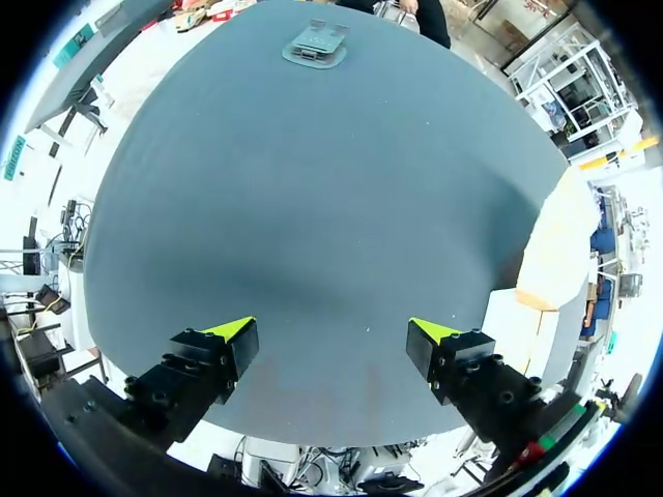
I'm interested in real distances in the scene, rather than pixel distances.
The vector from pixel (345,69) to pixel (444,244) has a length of 10 inches.
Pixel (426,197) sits 8 inches from the camera.
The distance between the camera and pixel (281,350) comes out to 7 inches.
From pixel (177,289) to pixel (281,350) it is 4 inches.
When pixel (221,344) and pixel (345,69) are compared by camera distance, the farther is pixel (345,69).
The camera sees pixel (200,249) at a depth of 7 inches.
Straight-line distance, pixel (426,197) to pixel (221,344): 9 inches.
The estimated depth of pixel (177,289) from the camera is 6 inches.
